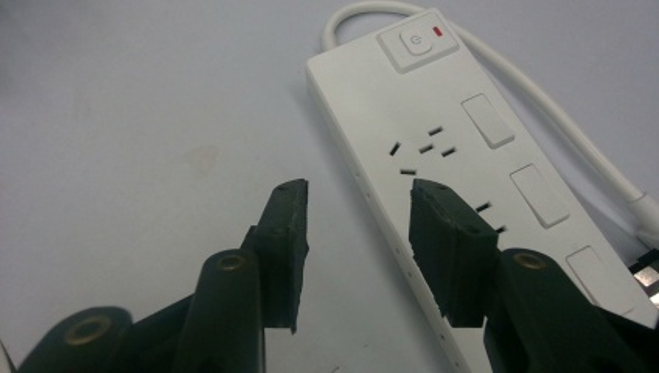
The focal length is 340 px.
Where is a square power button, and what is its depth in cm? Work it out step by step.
Pixel: (417, 42)
Opposite edges: (387, 56), (446, 29)
Size in the image = √((446 − 387)² + (56 − 29)²) = 65 px
Real size ≈ 3.7 cm
Distance = focal length × real size ÷ size in the image = 340 × 3.7 ÷ 65 = 19.4 cm
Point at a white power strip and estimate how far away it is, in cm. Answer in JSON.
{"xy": [425, 122], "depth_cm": 17.3}
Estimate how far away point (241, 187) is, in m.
0.194
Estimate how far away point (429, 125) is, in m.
0.172
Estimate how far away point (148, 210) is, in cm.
19.3
